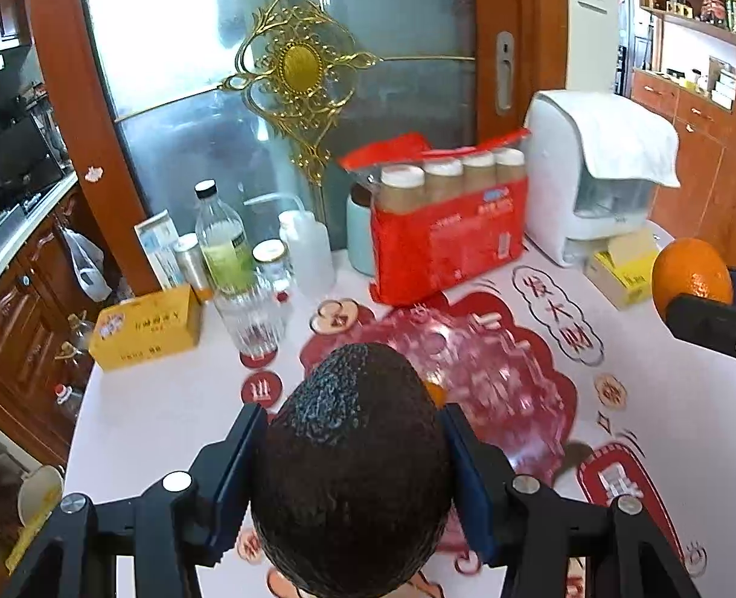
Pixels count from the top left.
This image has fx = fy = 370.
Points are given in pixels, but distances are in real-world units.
Query: Distance of the spot at (x=31, y=272) relative to the spot at (x=393, y=368)?
Result: About 1634 mm
Query: In terms of distance from the camera, does the spot at (x=393, y=368) exceed the spot at (x=404, y=228)? Reply YES or NO.
Result: NO
Query: Say which is more distant from the camera: the spot at (x=454, y=74) or the spot at (x=31, y=272).
Result: The spot at (x=31, y=272)
Query: I'd like the distance from the camera to the spot at (x=311, y=206).
Result: About 645 mm
Query: I'm wondering how far the spot at (x=404, y=228) is from the spot at (x=613, y=157).
Result: About 340 mm
